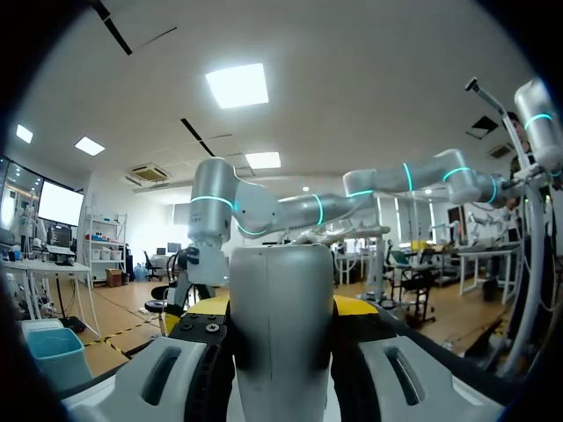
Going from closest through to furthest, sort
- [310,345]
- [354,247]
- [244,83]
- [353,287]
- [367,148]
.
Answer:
[310,345]
[244,83]
[367,148]
[353,287]
[354,247]

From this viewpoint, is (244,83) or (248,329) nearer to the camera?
(248,329)

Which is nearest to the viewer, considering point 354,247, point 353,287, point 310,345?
point 310,345

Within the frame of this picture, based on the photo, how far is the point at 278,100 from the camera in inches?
73.36

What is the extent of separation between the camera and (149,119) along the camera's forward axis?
1.725 metres

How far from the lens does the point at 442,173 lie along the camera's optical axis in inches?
18.13

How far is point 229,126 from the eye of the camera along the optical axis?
7.443ft

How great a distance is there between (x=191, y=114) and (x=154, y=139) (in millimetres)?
913

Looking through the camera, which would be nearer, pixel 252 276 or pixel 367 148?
pixel 252 276

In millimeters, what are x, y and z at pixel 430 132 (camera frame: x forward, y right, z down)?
(2076, 2322, -1372)

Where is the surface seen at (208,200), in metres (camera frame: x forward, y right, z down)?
(0.350, -0.156, -0.034)

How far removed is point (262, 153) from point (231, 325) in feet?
10.699

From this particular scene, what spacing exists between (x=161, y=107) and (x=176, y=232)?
406.8 cm

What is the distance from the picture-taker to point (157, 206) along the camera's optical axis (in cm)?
477.0

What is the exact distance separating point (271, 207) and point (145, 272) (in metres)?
5.314

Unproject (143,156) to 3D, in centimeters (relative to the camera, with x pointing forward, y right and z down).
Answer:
(260.3, -266.2, -113.9)

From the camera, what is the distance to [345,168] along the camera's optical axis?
3.707 metres

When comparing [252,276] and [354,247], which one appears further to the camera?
[354,247]

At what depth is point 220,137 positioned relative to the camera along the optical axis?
2.521 metres

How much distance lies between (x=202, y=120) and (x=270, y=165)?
173.8 centimetres

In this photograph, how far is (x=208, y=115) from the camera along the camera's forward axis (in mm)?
1980

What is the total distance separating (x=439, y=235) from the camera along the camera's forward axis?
378.5cm

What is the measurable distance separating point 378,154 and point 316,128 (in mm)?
1444
